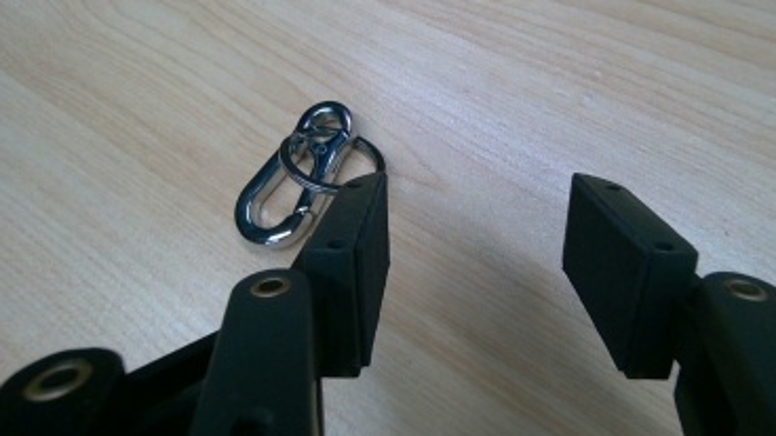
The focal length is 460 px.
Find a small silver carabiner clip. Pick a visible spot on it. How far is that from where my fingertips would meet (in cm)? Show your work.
Where the fingertips would meet: pixel (476, 220), depth ≈ 11.2 cm
Small silver carabiner clip: pixel (323, 137), depth ≈ 14.0 cm
Forward = object depth − fingertip depth = 14.0 − 11.2 = 2.8 cm
Right of the fingertips ≈ -4.4 cm
Down from the fingertips ≈ -2.4 cm
Total distance = √(forward² + right² + down²) = √(2.8² + (-4.4)² + (-2.4)²) = 5.7 cm
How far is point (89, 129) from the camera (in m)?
0.153
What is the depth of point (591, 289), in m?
0.089
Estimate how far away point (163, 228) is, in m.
0.137
